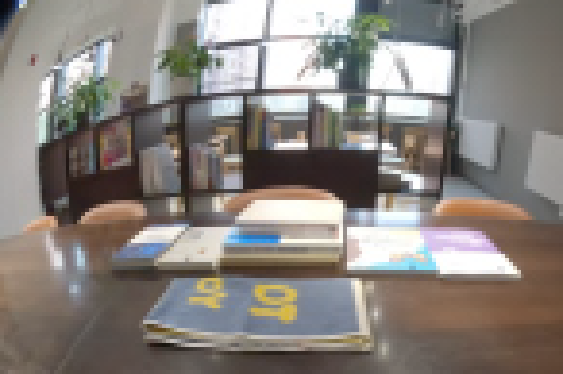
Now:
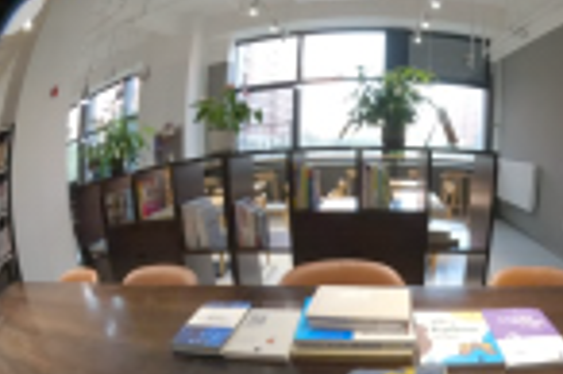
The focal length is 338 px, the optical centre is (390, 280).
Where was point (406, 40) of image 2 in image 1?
[376, 0]
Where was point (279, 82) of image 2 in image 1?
[246, 40]
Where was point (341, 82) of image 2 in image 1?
[307, 39]
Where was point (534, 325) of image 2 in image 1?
[474, 243]
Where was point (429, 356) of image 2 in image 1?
[357, 262]
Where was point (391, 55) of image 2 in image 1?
[359, 15]
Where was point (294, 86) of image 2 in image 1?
[261, 44]
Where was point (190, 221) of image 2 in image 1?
[148, 167]
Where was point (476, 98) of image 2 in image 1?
[444, 59]
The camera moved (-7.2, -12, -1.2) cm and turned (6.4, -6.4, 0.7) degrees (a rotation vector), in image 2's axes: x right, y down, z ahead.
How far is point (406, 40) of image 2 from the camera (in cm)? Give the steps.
Same point in image 1: (376, 0)
Lens distortion: too large to triangulate
Depth ≈ 512.6 cm
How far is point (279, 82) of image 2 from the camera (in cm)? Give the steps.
Same point in image 1: (246, 40)
Lens distortion: too large to triangulate
Depth ≈ 536.2 cm
